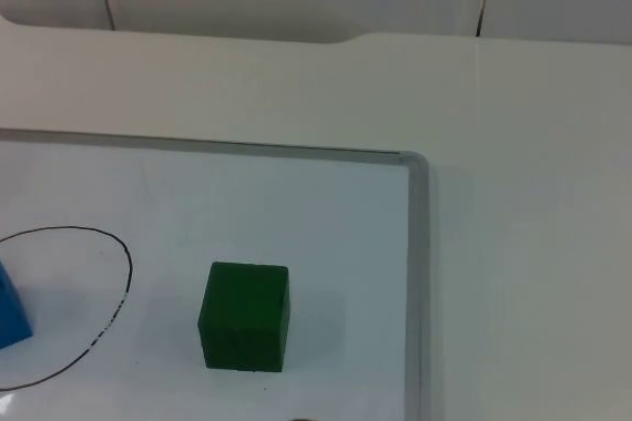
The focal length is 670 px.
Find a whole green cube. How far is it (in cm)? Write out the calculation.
Pixel: (245, 316)
Endpoints: (240, 370), (247, 264)
Size in the image = sqrt((247 - 240)^2 + (370 - 264)^2) = 106 px
Real size ≈ 6.8 cm
Distance from the camera = focal length * real size / size in the image = 670 * 6.8 / 106 = 43.0 cm
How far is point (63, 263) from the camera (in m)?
0.492
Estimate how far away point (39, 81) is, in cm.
64.2
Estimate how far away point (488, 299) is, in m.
0.480
